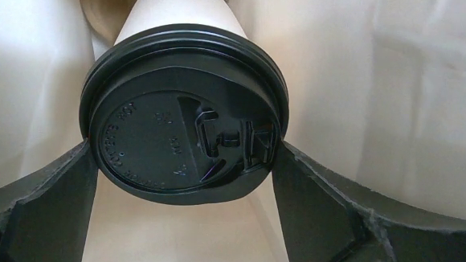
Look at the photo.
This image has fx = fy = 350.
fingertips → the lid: 1 inch
